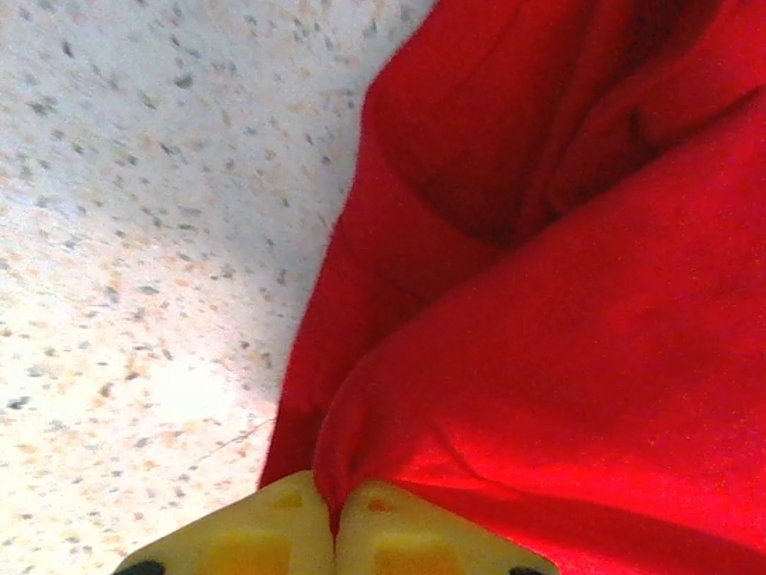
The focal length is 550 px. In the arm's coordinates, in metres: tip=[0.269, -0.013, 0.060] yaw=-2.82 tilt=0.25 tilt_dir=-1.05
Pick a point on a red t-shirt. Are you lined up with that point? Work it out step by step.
Red t-shirt: at (554, 293)
Where the gripper would land: (345, 394)
Gap right in the image ≈ 0.046 m
Gap up in the image ≈ 0.030 m
Image right, in the arm's axes = (cos(yaw), sin(yaw)) = (cos(-2.82), sin(-2.82)) = (-0.949, -0.316)
Image up, in the arm's axes = (-sin(yaw), cos(yaw)) = (0.316, -0.949)
Move = gap right × image right + gap up × image up = 0.046 × (-0.949, -0.316) + 0.030 × (0.316, -0.949) = (-0.034, -0.043) m
New position = tip + move = (0.269, -0.013) + (-0.034, -0.043) = (0.235, -0.056) m
Length of the move = √((-0.034)² + (-0.043)²) = 0.055 m
Lined up (within 0.02 m)? 0.055 ≥ 0.02, so no
